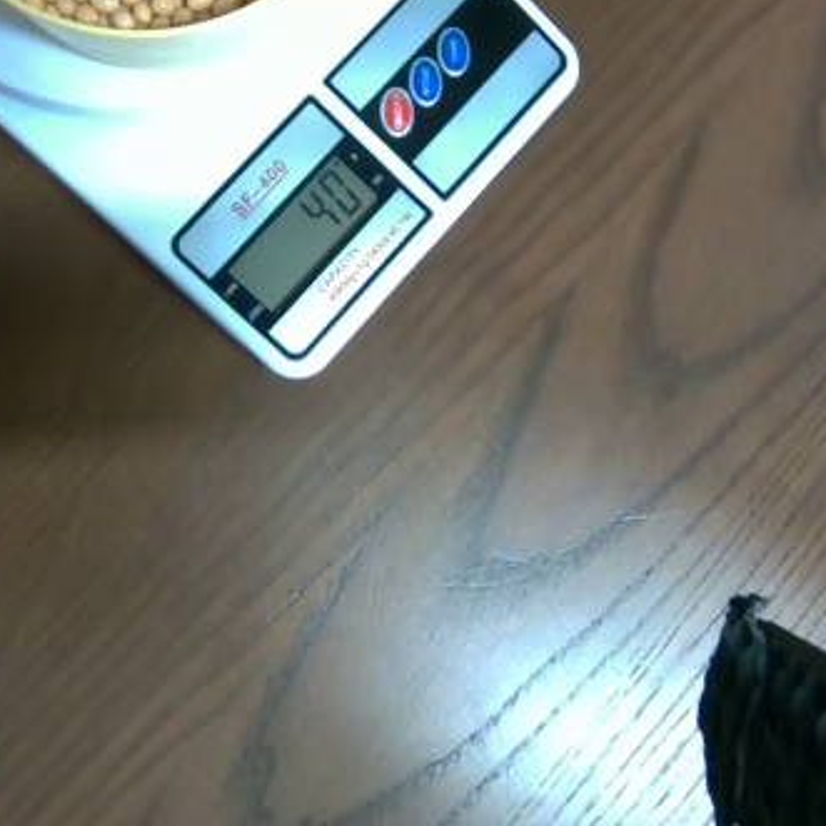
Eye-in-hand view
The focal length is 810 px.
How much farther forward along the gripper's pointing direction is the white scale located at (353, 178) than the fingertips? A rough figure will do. Roughly 8 in.
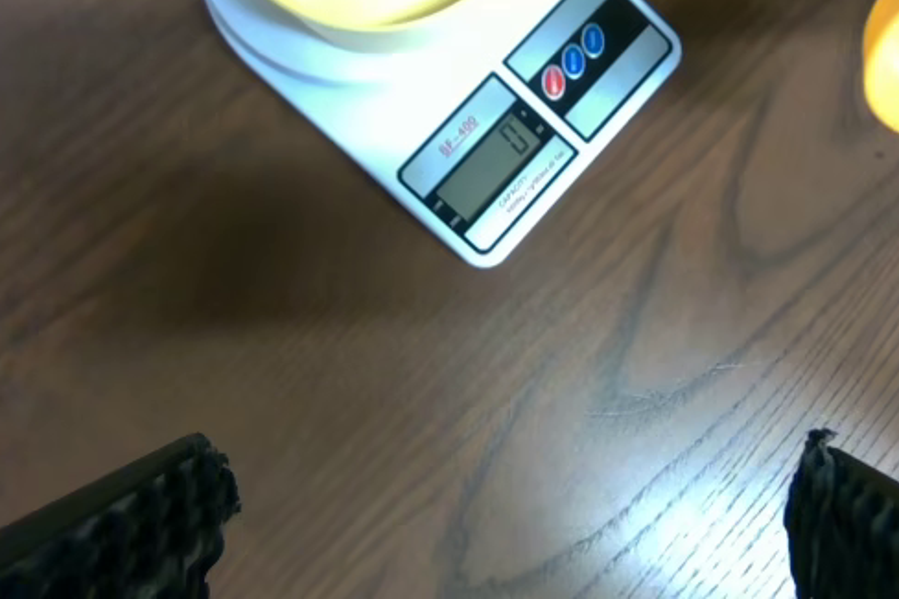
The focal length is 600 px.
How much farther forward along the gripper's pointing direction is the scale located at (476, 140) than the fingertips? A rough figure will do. Roughly 8 in.
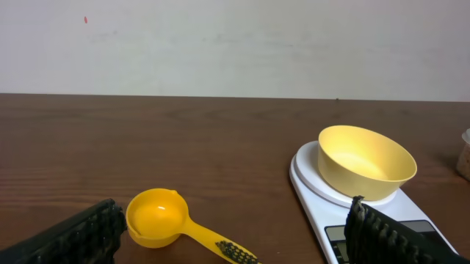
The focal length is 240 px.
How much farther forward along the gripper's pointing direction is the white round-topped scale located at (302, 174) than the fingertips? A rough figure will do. Roughly 8 in.
